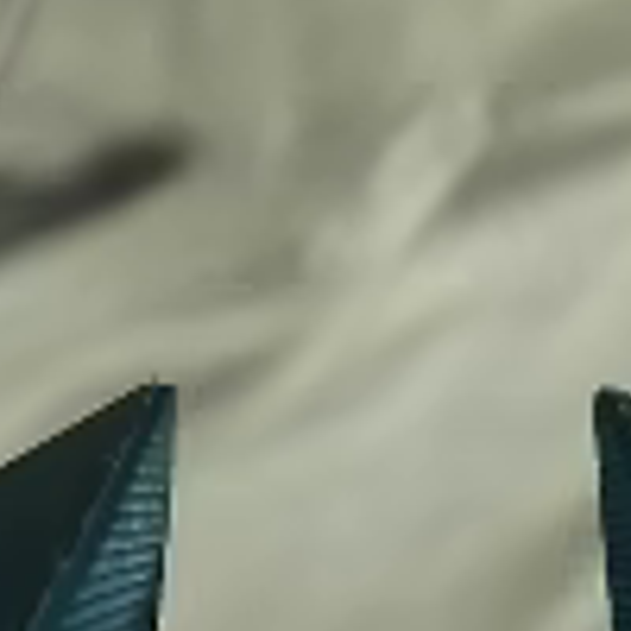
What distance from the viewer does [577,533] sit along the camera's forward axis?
1.061 ft

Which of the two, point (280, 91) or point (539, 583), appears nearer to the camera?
point (280, 91)

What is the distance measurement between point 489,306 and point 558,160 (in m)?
0.031

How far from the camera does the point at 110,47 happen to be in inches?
7.89

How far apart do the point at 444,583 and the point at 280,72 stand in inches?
5.48

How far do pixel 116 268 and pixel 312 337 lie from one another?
0.040 meters

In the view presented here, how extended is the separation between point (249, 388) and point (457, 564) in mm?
80

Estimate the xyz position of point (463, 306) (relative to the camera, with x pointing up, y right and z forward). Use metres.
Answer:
(0.002, 0.026, 0.263)

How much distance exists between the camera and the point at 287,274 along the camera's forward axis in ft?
0.791

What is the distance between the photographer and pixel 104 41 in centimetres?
19.9

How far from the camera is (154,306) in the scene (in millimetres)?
235

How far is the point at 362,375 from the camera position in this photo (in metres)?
0.264

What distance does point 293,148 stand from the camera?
0.224m

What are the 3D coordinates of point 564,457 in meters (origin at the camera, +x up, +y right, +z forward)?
(-0.028, 0.050, 0.304)

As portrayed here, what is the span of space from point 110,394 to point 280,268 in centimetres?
3.4

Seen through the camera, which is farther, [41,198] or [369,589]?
[369,589]

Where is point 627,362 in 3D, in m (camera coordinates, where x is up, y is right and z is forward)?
(-0.009, 0.060, 0.292)

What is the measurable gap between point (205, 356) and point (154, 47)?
0.061 meters

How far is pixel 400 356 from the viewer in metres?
0.265

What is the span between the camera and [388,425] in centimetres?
27.6
